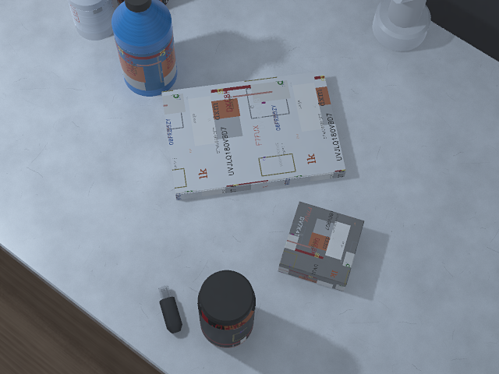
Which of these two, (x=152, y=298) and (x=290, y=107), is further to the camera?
(x=290, y=107)

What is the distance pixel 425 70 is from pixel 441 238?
23.2 cm

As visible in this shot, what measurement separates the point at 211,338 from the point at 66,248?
0.208 meters

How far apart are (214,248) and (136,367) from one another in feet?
2.954

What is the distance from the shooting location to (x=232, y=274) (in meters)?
0.841

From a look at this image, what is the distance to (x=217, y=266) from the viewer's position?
3.154 feet

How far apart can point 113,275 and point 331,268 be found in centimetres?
25.2

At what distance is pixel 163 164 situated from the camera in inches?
39.81

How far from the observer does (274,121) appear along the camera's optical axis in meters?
1.019

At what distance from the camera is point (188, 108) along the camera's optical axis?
1.024m

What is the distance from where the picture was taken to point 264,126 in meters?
1.016

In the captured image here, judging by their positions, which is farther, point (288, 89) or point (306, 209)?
point (288, 89)

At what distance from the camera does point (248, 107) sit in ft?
3.366

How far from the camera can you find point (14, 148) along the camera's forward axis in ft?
3.331

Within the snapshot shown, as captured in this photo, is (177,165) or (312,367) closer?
(312,367)

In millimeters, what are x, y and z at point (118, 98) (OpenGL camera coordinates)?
(-166, 112, -1046)

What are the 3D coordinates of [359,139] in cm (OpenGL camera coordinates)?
(13.7, 6.0, -103.1)
